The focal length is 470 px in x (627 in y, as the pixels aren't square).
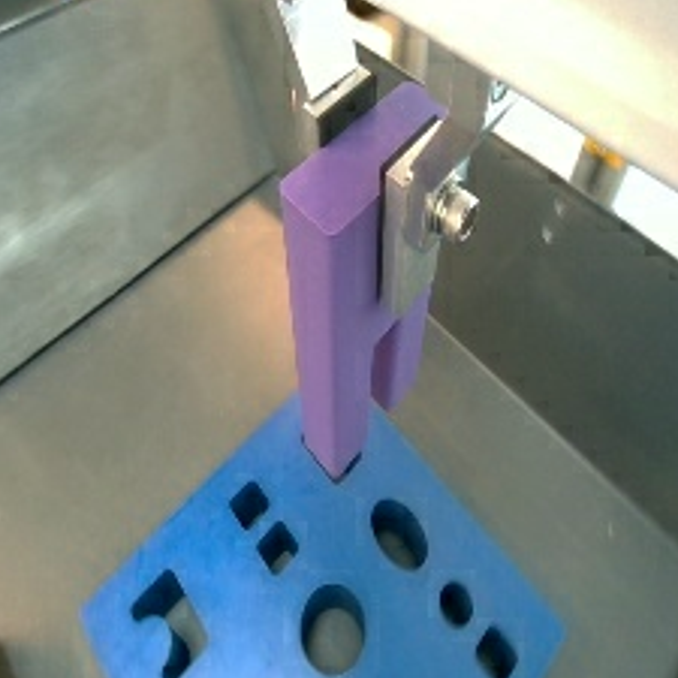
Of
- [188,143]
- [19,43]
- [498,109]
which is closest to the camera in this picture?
[498,109]

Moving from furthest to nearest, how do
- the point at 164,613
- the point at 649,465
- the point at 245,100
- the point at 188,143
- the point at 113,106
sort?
the point at 245,100 > the point at 188,143 > the point at 113,106 > the point at 649,465 > the point at 164,613

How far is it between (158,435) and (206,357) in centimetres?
7.4

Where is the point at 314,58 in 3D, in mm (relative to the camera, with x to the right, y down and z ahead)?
(-6, -55, 124)

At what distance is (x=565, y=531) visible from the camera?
38.4cm

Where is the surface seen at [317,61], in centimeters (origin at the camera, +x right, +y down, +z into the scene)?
(-0.5, -5.5, 12.4)

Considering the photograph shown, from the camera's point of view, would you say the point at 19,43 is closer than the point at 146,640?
No

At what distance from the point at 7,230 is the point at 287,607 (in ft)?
1.23

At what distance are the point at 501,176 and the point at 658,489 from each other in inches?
9.05

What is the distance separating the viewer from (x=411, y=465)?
1.175 ft

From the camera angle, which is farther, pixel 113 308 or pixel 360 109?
pixel 113 308

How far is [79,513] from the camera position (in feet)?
1.29

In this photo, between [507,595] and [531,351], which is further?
[531,351]

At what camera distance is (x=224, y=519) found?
33.9 centimetres

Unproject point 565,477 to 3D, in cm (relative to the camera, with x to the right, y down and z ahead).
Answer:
(19.9, 9.2, 40.6)

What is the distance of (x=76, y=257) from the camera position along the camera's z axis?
1.567 feet

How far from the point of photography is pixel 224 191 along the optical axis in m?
0.56

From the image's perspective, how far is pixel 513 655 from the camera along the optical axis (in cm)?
29.9

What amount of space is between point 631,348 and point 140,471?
40.7cm

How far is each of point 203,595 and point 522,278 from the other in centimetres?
31.0

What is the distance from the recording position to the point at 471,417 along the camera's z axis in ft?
1.43

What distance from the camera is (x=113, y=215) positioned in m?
0.49

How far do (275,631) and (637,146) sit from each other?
0.991ft
